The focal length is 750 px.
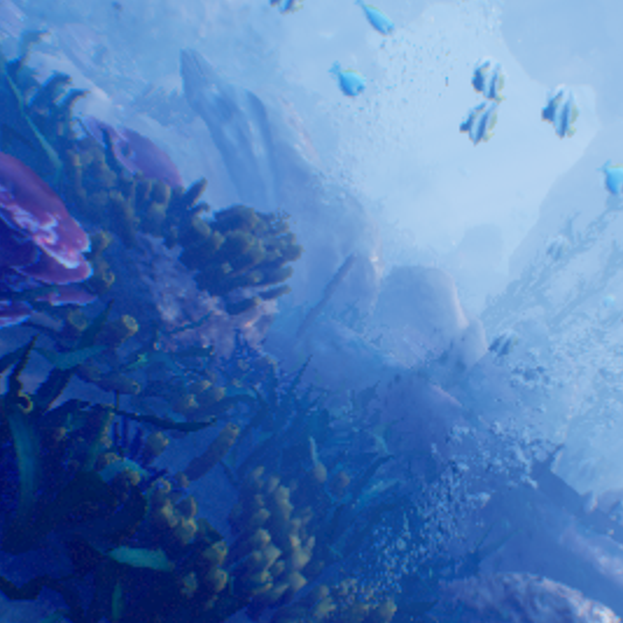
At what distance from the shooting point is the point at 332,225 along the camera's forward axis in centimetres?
1370

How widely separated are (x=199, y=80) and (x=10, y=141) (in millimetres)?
7613

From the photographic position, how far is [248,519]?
6.03 metres

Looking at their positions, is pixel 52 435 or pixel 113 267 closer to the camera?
pixel 52 435

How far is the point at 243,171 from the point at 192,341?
269 inches

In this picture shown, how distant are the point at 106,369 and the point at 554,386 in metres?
10.4

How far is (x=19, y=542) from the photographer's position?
15.2 feet

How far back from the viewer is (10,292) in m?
5.57

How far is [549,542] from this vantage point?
9.06 m

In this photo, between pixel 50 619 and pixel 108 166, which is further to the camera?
pixel 108 166

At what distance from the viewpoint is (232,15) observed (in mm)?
20904

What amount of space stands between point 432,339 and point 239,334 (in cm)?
794

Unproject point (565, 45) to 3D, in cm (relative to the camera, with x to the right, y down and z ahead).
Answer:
(1093, -1124, 3135)

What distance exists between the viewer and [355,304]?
14.0m

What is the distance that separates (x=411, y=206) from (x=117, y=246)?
3920 cm

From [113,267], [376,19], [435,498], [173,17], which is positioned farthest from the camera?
[173,17]

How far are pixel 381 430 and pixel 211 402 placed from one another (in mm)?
2209

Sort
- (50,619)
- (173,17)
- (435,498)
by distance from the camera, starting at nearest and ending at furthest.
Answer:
(50,619), (435,498), (173,17)

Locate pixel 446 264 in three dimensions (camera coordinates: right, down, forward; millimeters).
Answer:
(6409, -2088, 34221)

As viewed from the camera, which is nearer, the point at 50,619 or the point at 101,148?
the point at 50,619

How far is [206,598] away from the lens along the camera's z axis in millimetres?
4813

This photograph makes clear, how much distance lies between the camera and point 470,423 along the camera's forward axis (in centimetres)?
980

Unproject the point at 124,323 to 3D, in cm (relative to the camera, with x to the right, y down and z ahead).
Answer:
(-140, 12, 624)
